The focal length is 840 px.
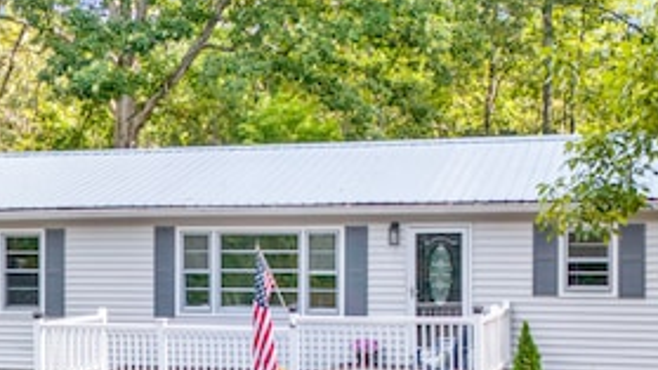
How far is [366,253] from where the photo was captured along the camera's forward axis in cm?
1126

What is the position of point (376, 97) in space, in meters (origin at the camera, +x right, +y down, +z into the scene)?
(1.11, -2.04, 20.62)

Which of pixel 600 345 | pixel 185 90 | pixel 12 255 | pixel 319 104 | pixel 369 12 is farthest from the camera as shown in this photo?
pixel 185 90

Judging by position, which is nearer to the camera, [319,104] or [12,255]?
[12,255]

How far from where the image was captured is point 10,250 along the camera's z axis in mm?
12566

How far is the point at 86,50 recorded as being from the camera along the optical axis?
18079 millimetres

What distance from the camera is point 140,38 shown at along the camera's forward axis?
17555 millimetres

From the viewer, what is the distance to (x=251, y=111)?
24.7m

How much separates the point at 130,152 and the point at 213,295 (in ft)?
16.1

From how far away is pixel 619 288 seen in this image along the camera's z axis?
10.6m

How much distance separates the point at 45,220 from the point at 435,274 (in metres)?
5.68

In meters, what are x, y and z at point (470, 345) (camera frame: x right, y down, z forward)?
(1.50, 1.71, 8.89)

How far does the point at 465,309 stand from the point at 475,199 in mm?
1479

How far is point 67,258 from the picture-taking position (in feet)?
40.3

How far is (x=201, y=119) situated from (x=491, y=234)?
1732 cm

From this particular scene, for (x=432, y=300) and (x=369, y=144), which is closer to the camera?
(x=432, y=300)

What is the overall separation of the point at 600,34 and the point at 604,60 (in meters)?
20.7

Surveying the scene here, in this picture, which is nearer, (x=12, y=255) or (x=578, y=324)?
(x=578, y=324)

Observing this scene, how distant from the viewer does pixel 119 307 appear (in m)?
12.1

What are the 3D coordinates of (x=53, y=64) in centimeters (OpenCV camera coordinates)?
(-588, -252, 1817)

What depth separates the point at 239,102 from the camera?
21896 millimetres

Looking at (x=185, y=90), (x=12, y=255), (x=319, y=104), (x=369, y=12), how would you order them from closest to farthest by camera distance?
1. (x=12, y=255)
2. (x=369, y=12)
3. (x=319, y=104)
4. (x=185, y=90)

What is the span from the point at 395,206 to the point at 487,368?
8.33 feet
